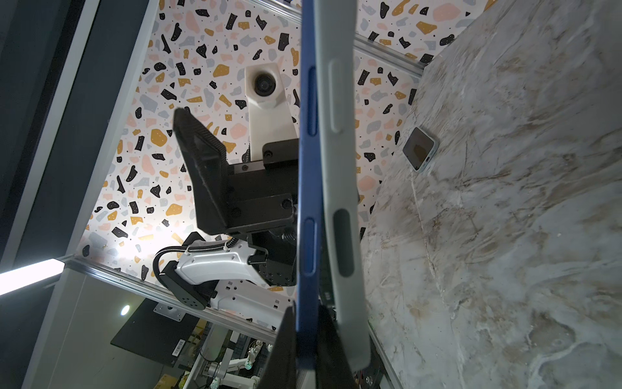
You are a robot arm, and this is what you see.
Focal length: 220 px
Input: Compare the depth of the spot at column 311, row 115 and the spot at column 180, row 278. Which is farther?
Output: The spot at column 180, row 278.
Input: Any idea how far the pale grey-green phone case at pixel column 339, row 169 is from the spot at column 495, row 359?
Output: 0.306m.
Input: Say which is nearer to the lens: the pale grey-green phone case at pixel column 339, row 169 or the spot at column 443, row 53.
Output: The pale grey-green phone case at pixel column 339, row 169.
Input: does the spot at column 81, row 20 sit closer to the lens than the spot at column 495, row 359 does
Yes or no?
Output: No.
Input: How far is the spot at column 243, row 228 from me, looking through this camera?
Output: 0.170m.
Input: Depth reading at the spot at column 469, row 197?
Output: 0.341m.
